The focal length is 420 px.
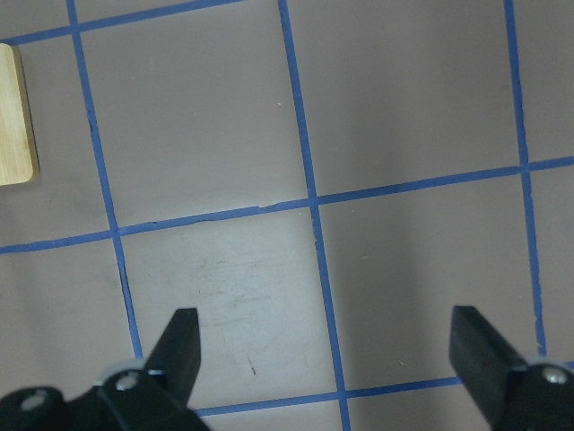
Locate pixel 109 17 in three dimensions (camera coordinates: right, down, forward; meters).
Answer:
(-0.209, -0.222, 0.473)

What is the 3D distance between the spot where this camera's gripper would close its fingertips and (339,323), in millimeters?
356

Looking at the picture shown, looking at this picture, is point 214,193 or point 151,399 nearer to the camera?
point 151,399

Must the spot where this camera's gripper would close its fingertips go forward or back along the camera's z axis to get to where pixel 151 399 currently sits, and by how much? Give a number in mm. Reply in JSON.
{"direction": "back", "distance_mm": 67}

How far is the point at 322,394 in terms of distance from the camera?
20.13 inches

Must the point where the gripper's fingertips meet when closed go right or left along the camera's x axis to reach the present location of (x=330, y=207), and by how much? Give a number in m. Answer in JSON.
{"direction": "right", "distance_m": 0.030}

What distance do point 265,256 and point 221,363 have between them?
144 mm

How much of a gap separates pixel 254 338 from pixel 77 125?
0.327 metres

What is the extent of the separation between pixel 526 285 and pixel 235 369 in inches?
14.11

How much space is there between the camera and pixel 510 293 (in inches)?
19.13

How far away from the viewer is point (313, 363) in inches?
19.97

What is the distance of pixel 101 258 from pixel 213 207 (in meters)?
0.151

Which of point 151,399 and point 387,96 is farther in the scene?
point 387,96

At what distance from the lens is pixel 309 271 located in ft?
1.624

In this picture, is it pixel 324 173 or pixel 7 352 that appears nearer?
pixel 324 173

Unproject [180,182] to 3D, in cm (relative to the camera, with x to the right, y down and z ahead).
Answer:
(-13.3, -3.6, 49.1)

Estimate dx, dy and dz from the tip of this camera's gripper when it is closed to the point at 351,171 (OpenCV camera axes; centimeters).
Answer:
(5.3, -8.8, 32.0)

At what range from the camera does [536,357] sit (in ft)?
1.616

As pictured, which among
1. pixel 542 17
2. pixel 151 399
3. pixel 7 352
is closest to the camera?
pixel 151 399

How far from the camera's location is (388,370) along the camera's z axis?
0.504m

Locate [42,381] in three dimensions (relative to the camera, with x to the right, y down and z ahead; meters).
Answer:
(-0.318, 0.211, 0.527)

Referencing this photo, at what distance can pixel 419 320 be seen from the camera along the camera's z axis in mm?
495

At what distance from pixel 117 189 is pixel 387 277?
333mm

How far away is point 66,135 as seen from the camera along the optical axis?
1.609 feet

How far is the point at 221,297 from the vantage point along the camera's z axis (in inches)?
19.84

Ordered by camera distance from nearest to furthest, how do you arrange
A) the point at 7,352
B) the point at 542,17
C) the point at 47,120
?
1. the point at 542,17
2. the point at 47,120
3. the point at 7,352

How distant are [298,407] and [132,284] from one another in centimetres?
25.2
